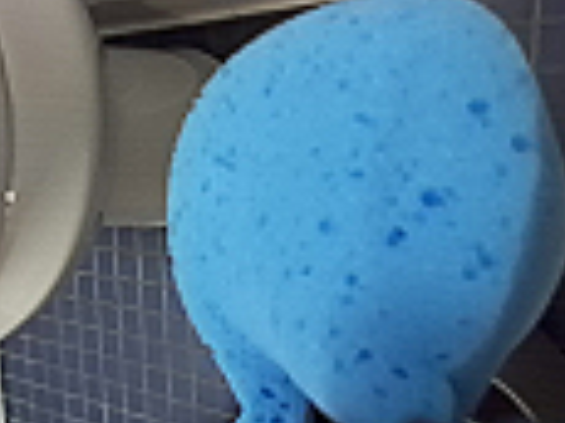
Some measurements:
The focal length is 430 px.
- the spot at (164, 420) z distance from camera: 758 millimeters
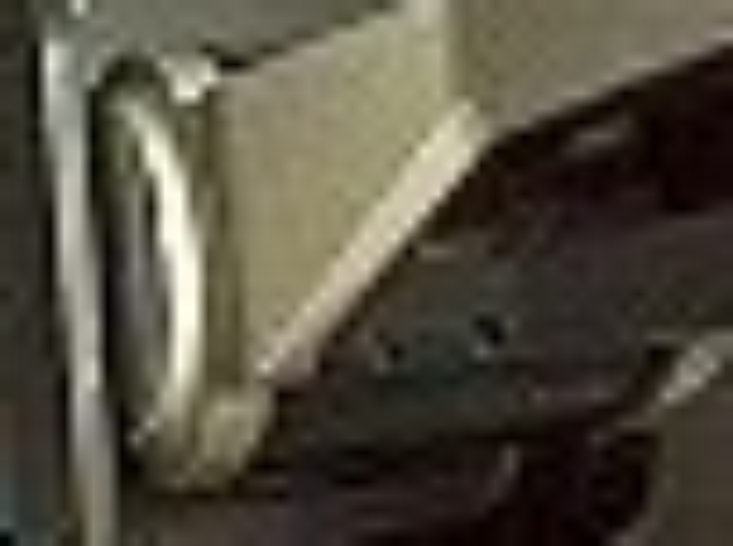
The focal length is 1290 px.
- the spot at (194, 538) z distance from camera: 431 millimeters
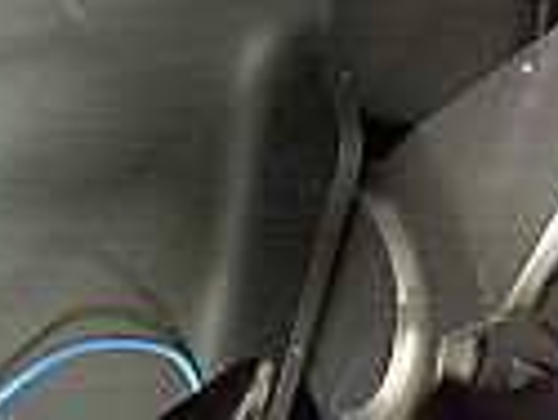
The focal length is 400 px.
- the spot at (203, 105) z distance from camera: 170 millimeters
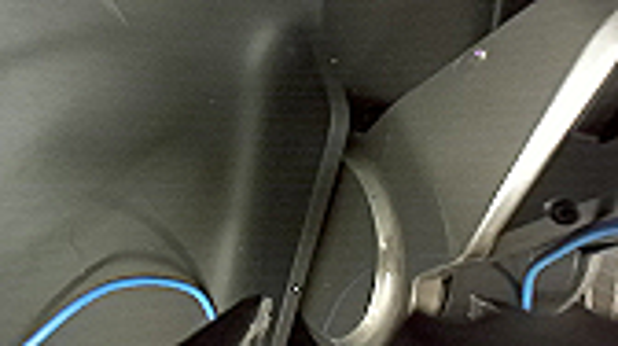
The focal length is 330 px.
- the spot at (325, 101) z distance from camera: 154 millimeters
